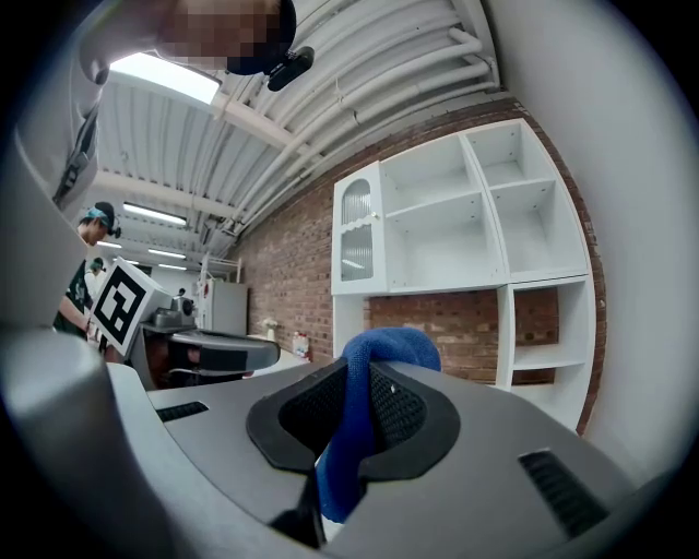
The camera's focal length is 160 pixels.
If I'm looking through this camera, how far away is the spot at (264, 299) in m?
1.92

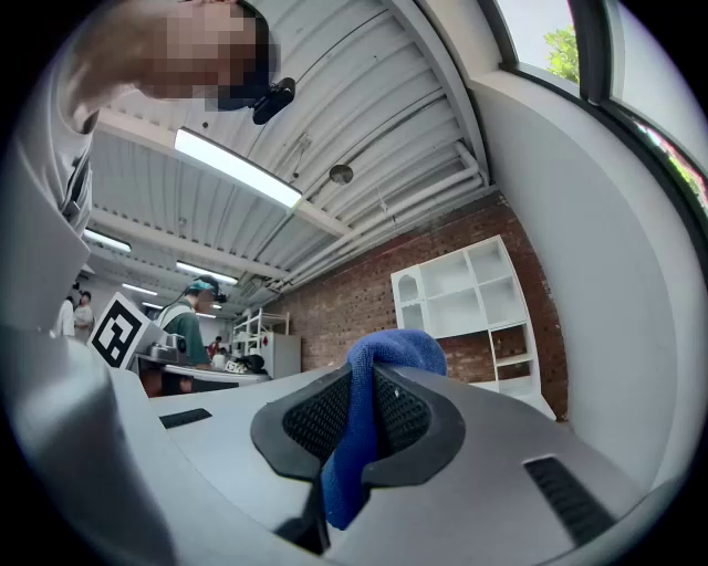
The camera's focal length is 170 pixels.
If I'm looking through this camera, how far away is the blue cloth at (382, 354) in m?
0.10

